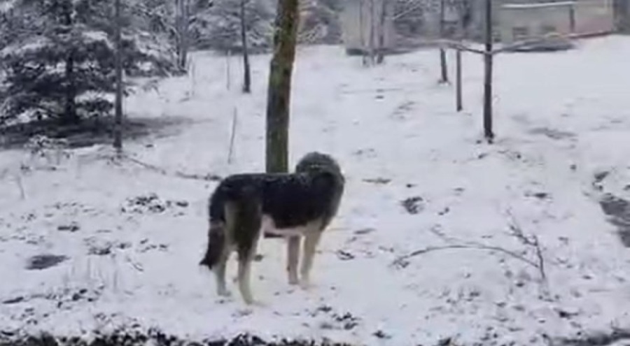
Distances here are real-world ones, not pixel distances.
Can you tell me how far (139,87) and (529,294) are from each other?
12.8m

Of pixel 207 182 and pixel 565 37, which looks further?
pixel 565 37

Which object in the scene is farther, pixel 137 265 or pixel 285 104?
pixel 285 104

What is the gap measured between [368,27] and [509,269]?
2477 centimetres

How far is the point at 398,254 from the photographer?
27.5ft

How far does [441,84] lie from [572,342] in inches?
640

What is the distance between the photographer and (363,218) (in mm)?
9766

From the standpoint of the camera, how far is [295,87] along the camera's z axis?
23.6 metres

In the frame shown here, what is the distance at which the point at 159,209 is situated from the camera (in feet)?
33.7

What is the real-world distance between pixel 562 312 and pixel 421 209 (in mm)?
3327

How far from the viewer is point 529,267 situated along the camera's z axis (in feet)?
25.8

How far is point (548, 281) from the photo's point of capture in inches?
295

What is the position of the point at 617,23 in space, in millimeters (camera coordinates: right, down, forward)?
(10348, -5120, 34250)

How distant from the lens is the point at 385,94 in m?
21.5

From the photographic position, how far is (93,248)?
8.84 metres

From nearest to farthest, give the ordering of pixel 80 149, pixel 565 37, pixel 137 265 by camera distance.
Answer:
pixel 137 265 → pixel 80 149 → pixel 565 37

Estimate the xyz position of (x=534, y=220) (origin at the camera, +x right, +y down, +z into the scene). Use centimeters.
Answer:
(209, 45, 954)

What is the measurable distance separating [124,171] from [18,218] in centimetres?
244

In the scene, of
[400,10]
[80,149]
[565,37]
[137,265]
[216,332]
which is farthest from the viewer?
[400,10]

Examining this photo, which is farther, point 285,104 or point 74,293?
point 285,104

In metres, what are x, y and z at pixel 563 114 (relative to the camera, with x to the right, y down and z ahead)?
(4.27, -1.00, 17.25)

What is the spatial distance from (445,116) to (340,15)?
59.7 feet

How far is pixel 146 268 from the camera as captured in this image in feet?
26.6
